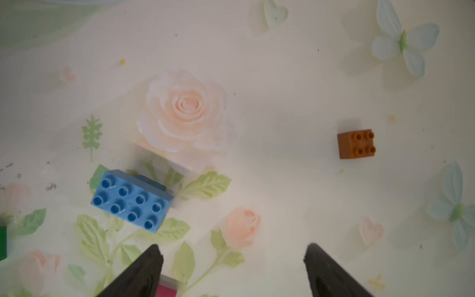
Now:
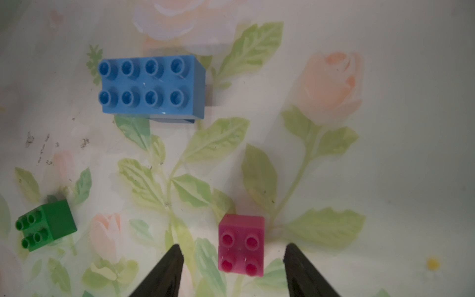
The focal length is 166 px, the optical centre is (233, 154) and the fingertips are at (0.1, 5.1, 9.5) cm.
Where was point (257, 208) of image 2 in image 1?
[174, 284]
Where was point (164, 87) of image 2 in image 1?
[143, 210]
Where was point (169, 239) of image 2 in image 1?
[99, 288]
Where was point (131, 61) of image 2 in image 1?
[127, 190]
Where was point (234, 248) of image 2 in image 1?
out of view
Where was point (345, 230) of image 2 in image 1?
out of view
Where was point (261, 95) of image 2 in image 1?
[204, 215]
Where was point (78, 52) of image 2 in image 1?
[79, 114]
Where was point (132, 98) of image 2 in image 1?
[119, 211]
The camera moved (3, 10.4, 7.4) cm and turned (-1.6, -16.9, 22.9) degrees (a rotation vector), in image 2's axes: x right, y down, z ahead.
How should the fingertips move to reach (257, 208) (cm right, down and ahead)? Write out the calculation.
In image 1: (174, 284)
Lens distortion: small, but non-square pixels can throw off triangulation
Depth by eye ~ 13.4 cm
Right of the camera ~ 1.9 cm
Down from the camera ~ 4.0 cm
Offset = (right, down, depth) - fingertips = (1.9, 4.0, 13.4) - (0.1, 5.1, 9.5) = (1.8, -1.1, 3.9) cm
Between the fingers? no
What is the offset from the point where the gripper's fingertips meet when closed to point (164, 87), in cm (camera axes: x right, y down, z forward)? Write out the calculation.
In image 1: (143, 210)
Lens distortion: small
Without the rotation = (143, 210) rotated by (1.6, 16.9, -22.9) degrees = (223, 219)
Shift in y = 219 - 87 = 132 px
Pixels from centre = 219 - 154 = 65 px
Depth = (focal length * move down - pixels from centre * move ahead) / shift = (166 * 10.4 - 65 * 7.4) / 132 = (1726.4 - 481) / 132 = 1245.4 / 132 = 9.4 cm
Right of the camera ~ -3.9 cm
Down from the camera ~ -3.6 cm
Offset = (right, down, depth) - fingertips = (-3.9, -3.6, 9.4) - (0.1, 5.1, 9.5) = (-4.0, -8.7, -0.1) cm
Between the fingers? no
